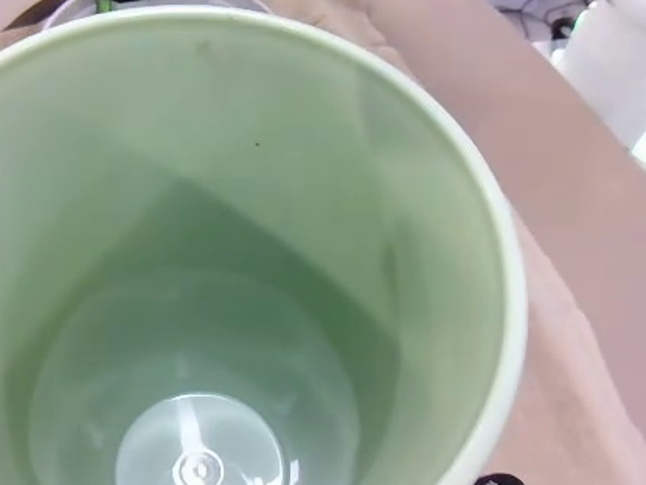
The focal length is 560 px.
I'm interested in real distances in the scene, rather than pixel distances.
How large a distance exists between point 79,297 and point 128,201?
0.03 meters

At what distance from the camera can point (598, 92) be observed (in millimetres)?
510

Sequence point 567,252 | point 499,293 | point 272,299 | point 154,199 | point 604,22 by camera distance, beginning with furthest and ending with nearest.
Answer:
point 604,22 > point 567,252 > point 272,299 > point 154,199 > point 499,293

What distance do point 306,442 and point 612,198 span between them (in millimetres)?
247

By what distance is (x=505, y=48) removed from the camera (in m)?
0.38

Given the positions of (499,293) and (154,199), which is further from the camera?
(154,199)

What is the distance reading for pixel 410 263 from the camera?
12.3 centimetres

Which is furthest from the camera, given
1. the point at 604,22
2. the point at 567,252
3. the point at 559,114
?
the point at 604,22

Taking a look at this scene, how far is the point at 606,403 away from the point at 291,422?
0.529ft

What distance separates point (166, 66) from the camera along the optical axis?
116 millimetres

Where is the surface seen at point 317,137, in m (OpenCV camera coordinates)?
(-0.001, -0.024, 0.126)

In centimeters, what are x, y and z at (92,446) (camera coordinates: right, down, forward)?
(-6.7, 6.2, 15.1)

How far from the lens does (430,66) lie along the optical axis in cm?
35.8

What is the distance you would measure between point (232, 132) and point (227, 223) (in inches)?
1.07

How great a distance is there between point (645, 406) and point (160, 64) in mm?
259

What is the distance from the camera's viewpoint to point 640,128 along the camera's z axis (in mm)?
501

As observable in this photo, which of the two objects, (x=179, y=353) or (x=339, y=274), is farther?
(x=179, y=353)

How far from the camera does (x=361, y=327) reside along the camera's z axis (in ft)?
0.47

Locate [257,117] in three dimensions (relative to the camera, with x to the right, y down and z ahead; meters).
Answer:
(-0.015, -0.029, 0.126)

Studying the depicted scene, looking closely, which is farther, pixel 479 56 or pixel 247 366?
pixel 479 56

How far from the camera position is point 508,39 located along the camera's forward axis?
389 mm

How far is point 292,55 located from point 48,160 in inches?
2.33

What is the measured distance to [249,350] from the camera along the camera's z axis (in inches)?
6.69
